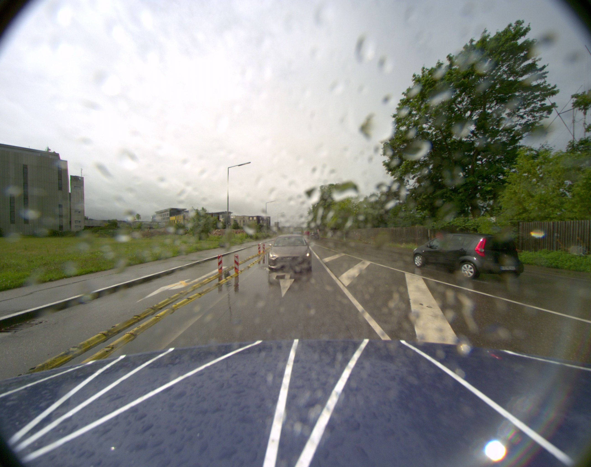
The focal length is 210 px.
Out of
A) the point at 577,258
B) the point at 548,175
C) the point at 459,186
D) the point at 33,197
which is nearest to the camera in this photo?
the point at 577,258

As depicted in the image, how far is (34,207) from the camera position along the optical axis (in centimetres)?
5951

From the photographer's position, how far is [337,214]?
124 feet

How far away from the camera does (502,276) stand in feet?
19.3

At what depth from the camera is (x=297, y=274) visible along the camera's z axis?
8.14 m

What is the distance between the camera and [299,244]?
10007 millimetres

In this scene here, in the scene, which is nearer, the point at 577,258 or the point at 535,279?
the point at 535,279

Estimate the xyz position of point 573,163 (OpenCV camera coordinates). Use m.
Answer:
(13.29, -3.45, 9.97)

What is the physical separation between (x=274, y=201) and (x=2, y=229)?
70.7 meters

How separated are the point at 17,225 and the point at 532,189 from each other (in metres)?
102

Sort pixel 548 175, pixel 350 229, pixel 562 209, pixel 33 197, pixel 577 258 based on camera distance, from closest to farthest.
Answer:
pixel 577 258 → pixel 562 209 → pixel 548 175 → pixel 350 229 → pixel 33 197

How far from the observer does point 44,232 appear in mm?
59965

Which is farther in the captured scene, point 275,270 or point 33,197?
point 33,197

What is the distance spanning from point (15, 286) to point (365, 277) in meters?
10.4

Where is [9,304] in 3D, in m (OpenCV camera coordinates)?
(-6.57, 1.58, 4.74)

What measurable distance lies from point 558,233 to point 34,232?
3958 inches

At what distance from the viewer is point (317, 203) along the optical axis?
57.9 meters

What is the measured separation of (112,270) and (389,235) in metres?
23.3

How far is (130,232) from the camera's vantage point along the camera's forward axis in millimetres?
59952

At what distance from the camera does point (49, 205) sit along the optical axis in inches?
2428

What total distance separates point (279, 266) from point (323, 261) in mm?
4312

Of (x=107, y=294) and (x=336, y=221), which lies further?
(x=336, y=221)

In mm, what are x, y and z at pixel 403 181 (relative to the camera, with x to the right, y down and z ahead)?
(13306, -6688, 25766)
